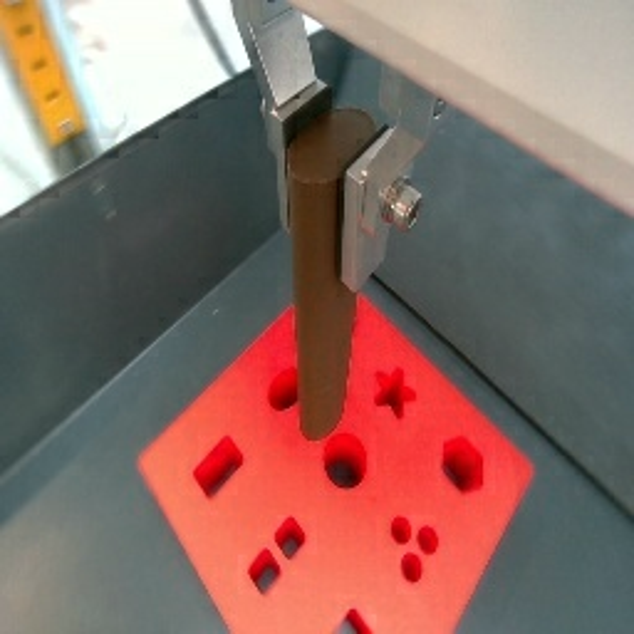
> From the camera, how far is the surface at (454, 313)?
~415 millimeters
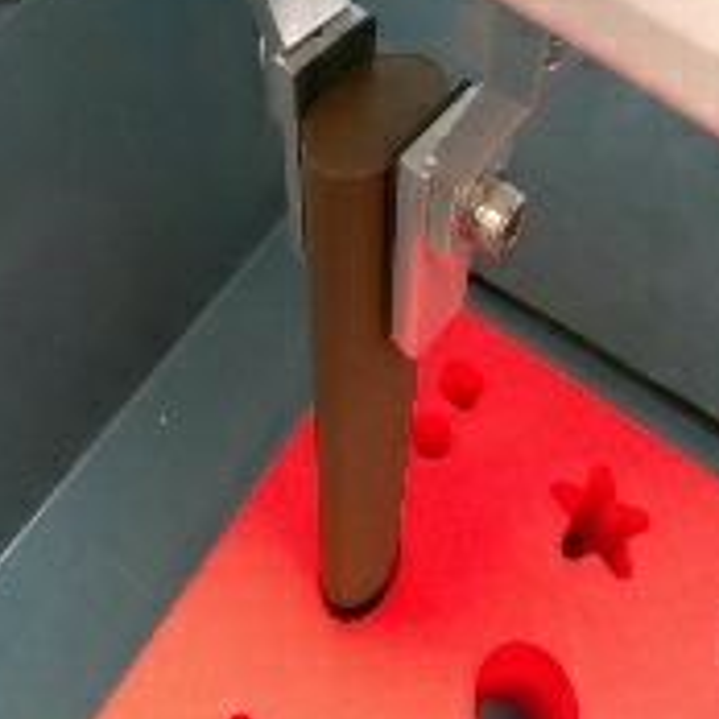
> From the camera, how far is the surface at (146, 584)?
~288 millimeters
